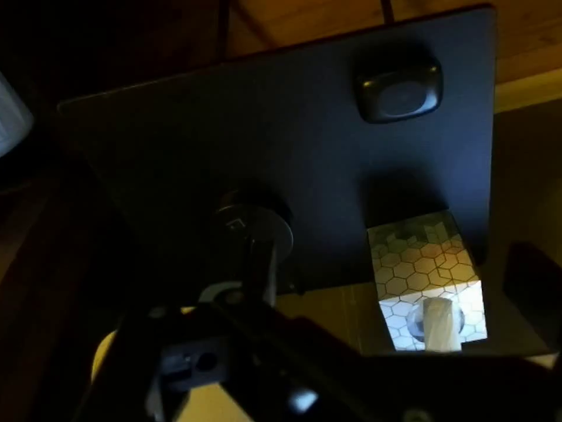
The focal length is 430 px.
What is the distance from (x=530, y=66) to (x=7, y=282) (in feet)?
4.069

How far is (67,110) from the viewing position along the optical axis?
49.6cm

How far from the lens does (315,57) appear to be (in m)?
0.445

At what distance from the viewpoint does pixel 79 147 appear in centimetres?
52.6

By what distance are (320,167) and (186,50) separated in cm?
76.2

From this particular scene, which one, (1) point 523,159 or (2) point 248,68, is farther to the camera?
(1) point 523,159

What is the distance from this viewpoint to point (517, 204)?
916mm

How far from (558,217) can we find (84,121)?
876mm

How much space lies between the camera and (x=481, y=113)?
47.2 centimetres

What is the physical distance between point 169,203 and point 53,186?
0.233 meters

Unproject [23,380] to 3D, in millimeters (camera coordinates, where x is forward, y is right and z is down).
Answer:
(548, -316, 209)

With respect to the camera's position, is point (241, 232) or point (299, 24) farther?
point (299, 24)

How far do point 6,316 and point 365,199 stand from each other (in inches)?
18.41

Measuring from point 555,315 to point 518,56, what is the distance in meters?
1.192

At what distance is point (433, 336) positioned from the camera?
1.504 feet

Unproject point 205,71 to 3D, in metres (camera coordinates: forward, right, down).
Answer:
(0.461, -0.079, -0.147)

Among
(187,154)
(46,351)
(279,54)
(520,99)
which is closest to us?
(279,54)

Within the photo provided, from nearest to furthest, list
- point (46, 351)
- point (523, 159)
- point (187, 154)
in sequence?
point (187, 154)
point (46, 351)
point (523, 159)

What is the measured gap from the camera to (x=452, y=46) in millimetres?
429

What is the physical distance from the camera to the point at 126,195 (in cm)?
57.0

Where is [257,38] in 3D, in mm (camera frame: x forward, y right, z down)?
(1101, -58, -438)

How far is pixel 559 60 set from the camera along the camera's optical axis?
1.095 meters

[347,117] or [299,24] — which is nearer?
[347,117]
